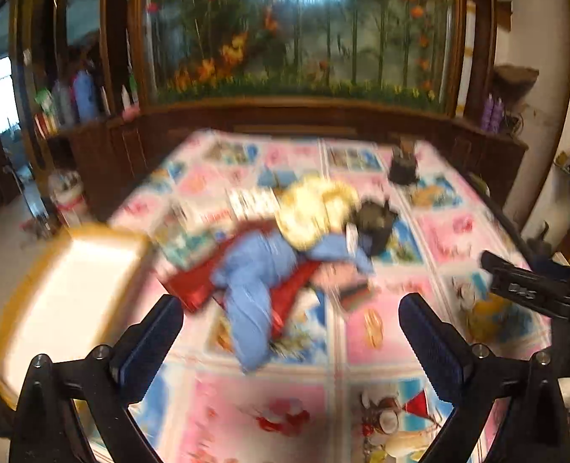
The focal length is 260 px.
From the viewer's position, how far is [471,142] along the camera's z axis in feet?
3.90

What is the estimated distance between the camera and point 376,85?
4.061 feet

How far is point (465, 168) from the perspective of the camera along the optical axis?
1287 mm

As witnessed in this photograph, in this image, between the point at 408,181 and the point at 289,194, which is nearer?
the point at 289,194

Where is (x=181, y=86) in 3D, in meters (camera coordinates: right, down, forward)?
(-0.603, -0.831, 1.254)

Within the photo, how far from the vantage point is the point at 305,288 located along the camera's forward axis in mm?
319

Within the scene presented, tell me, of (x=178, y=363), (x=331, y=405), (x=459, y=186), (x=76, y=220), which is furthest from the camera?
(x=76, y=220)

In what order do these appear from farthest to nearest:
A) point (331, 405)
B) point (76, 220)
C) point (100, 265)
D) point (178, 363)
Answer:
1. point (76, 220)
2. point (100, 265)
3. point (178, 363)
4. point (331, 405)

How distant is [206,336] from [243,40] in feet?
4.59

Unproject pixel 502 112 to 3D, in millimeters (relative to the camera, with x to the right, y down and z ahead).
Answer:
(1253, -673, 986)

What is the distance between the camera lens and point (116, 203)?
0.47 metres

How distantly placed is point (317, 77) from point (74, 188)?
1.78 m

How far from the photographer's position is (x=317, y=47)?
3.704ft

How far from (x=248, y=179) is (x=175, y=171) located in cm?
17.2

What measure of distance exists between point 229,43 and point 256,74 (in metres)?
0.24

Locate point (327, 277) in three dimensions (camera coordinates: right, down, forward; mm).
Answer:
(50, 55, 308)

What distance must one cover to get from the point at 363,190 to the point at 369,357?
13.61 inches

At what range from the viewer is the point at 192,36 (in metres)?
1.08

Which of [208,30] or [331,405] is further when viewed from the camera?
[208,30]

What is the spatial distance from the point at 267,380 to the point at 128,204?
0.42m

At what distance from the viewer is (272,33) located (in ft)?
3.53

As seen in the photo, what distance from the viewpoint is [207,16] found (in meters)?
1.00

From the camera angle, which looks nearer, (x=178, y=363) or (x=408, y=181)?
(x=178, y=363)
